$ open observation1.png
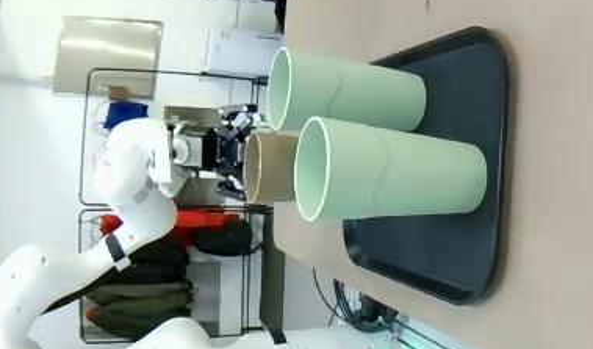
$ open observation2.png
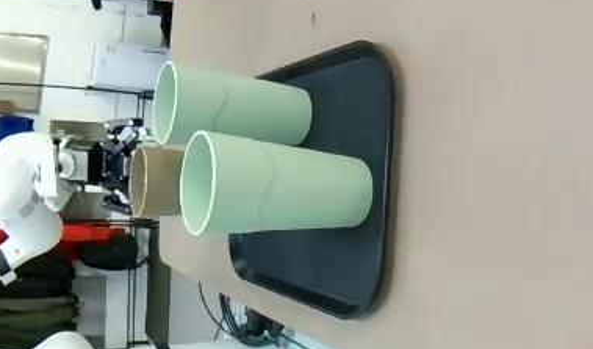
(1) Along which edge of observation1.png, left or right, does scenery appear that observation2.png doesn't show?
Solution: Left.
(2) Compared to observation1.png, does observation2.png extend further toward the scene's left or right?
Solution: Right.
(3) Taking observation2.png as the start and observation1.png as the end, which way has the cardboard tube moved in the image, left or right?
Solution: Right.
